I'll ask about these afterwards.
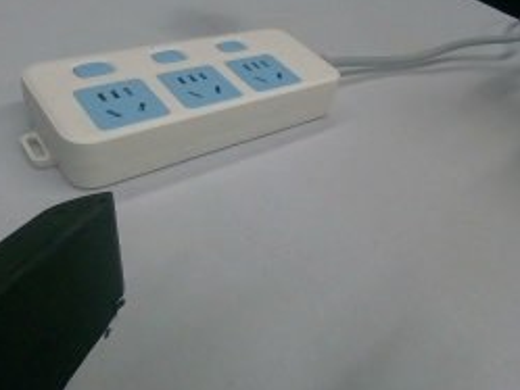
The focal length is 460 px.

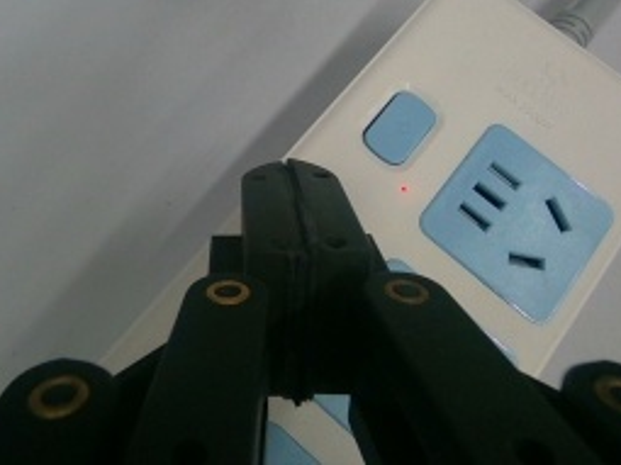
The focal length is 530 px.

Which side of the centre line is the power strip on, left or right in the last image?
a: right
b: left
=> a
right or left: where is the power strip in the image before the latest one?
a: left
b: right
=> a
